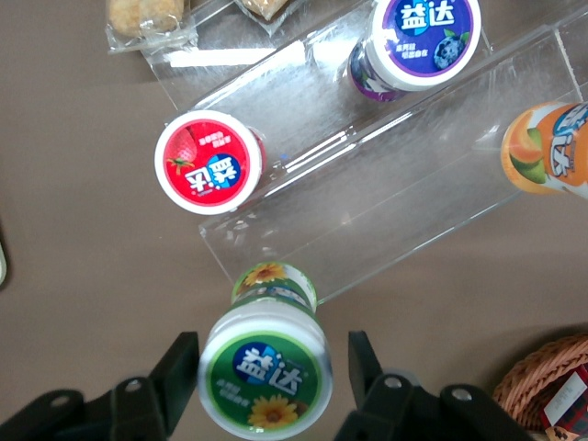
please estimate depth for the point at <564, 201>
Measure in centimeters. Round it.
36 cm
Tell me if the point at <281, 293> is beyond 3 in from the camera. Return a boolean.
true
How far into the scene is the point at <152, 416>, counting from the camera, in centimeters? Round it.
9 cm
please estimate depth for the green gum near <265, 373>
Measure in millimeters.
138 mm
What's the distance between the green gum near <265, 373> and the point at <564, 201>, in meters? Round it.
0.37 m
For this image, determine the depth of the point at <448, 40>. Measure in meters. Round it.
0.17 m
